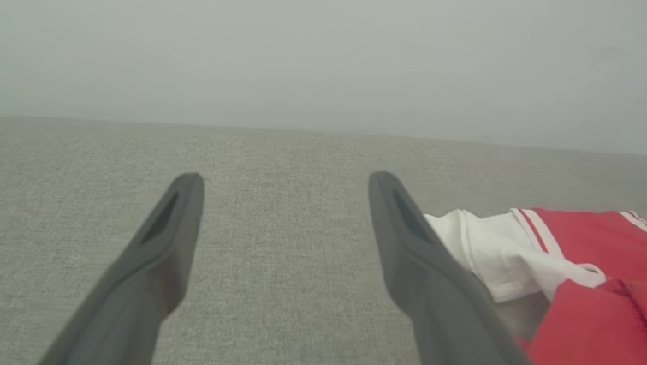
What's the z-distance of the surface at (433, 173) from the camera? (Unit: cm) approx. 38.0 cm
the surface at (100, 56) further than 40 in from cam no
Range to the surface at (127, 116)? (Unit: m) approx. 0.596 m
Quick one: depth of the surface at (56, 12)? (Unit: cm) approx. 50.4 cm
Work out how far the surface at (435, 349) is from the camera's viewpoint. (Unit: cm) approx. 7.2 cm
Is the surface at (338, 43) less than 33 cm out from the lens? no
